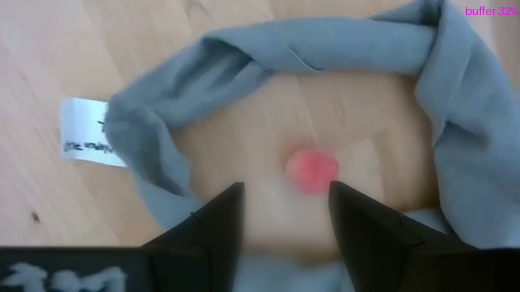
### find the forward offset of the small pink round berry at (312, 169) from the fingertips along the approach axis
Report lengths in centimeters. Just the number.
5.0

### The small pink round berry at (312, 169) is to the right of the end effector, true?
Yes

